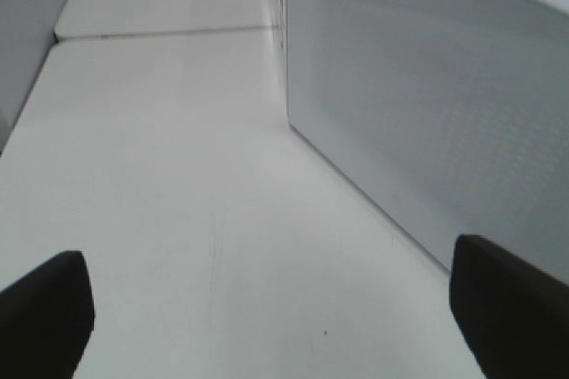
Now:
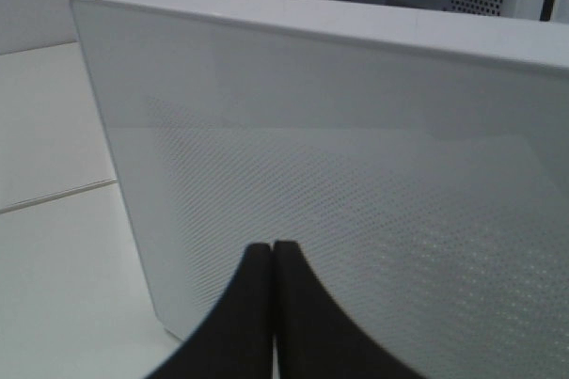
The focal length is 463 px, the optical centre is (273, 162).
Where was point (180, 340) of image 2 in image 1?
[296, 135]
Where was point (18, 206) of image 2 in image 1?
[199, 32]
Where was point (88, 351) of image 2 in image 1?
[241, 127]
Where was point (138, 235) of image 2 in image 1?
[288, 60]
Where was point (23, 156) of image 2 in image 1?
out of view
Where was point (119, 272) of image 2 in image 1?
[263, 89]
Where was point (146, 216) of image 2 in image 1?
[296, 48]
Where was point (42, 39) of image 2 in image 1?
out of view
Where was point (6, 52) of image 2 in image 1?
out of view
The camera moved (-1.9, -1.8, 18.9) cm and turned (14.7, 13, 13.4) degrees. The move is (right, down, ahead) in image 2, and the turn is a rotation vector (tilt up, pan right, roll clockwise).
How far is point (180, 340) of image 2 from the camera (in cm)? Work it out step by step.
Match in image 1: (296, 135)
Lens distortion: small
With the camera's turn undone = (296, 135) rotated by (-14.7, -13, -13.4) degrees = (197, 263)
Disparity in y = 263 - 340 = -77 px
Pixels from centre = 263 - 162 = 101 px
Depth = (focal length * move down - pixels from centre * move ahead) / disparity = (463 * (-1.8) - 101 * 18.9) / (-77) = (-833.4 - 1908.9) / (-77) = -2742.3 / (-77) = 35.6 cm
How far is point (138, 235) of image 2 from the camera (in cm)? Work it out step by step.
Match in image 1: (288, 60)
Lens distortion: small
With the camera's turn undone = (288, 60) rotated by (-14.7, -13, -13.4) degrees = (173, 191)
Disparity in y = 191 - 235 = -44 px
Pixels from centre = 191 - 162 = 29 px
Depth = (focal length * move down - pixels from centre * move ahead) / disparity = (463 * (-1.8) - 29 * 18.9) / (-44) = (-833.4 - 548.1) / (-44) = -1381.5 / (-44) = 31.4 cm
